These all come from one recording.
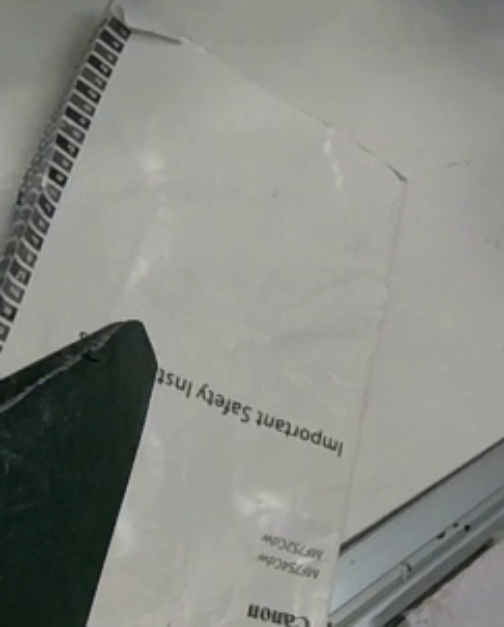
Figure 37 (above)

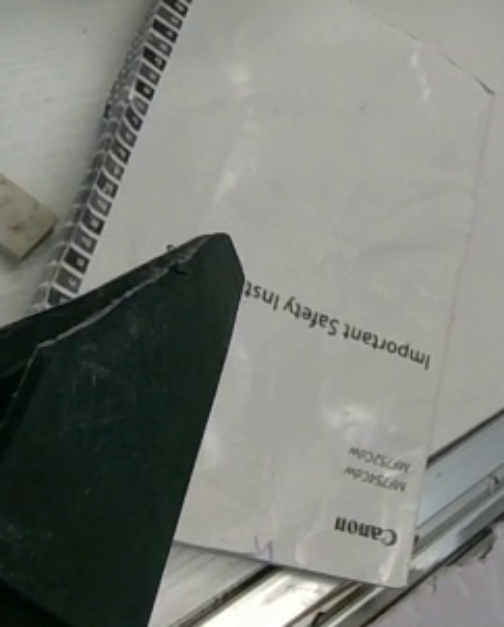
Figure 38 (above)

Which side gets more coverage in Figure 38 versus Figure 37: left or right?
left
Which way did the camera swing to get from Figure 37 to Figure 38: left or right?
left
